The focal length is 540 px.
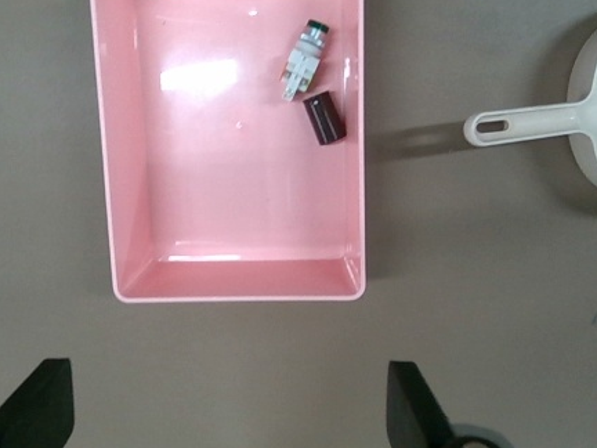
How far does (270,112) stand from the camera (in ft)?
1.88

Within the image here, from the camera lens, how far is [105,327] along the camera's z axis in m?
0.61

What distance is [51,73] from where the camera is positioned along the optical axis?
558 millimetres

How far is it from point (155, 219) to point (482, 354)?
39.7 cm

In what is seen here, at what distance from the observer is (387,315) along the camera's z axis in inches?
24.14

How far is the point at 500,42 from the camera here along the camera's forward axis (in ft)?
1.85

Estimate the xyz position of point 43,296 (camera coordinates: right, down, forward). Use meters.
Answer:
(-0.294, 0.084, 0.604)

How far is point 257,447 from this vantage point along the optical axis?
2.097 feet

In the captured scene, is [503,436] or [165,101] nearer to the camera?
[165,101]

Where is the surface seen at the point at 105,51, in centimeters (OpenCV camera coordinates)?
(-18.1, -16.1, 48.2)

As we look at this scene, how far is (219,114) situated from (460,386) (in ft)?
1.34

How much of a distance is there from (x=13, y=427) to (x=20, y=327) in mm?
564

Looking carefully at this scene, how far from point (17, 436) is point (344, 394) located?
1.782ft

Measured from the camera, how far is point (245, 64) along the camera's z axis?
1.841ft

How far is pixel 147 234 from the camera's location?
0.58m

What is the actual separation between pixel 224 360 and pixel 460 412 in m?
0.28

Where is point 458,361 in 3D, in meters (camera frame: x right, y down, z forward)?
(0.178, 0.153, 0.623)

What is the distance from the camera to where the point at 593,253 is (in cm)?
60.4

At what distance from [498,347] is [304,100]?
0.35 m

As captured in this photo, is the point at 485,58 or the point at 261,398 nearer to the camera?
the point at 485,58
